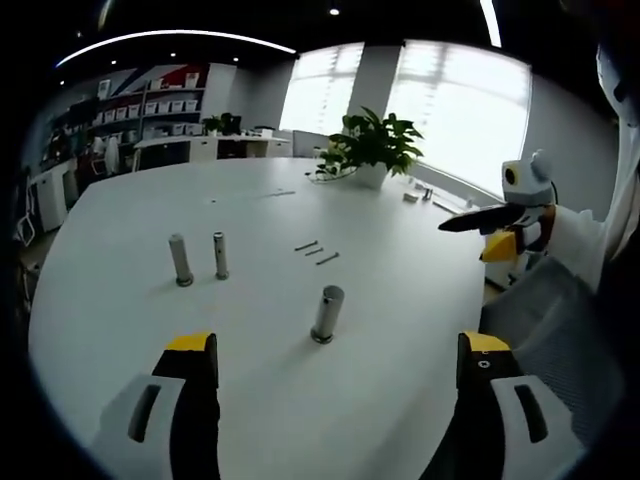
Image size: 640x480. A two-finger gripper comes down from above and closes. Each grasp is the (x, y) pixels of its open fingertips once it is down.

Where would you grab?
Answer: [[165, 262], [194, 255]]

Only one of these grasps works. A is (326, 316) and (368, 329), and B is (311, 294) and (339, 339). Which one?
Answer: B

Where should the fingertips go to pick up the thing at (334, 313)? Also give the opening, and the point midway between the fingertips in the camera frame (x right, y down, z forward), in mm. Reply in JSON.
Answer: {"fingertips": [[306, 308], [348, 320]], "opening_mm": 43, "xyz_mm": [-6, 69, 197]}

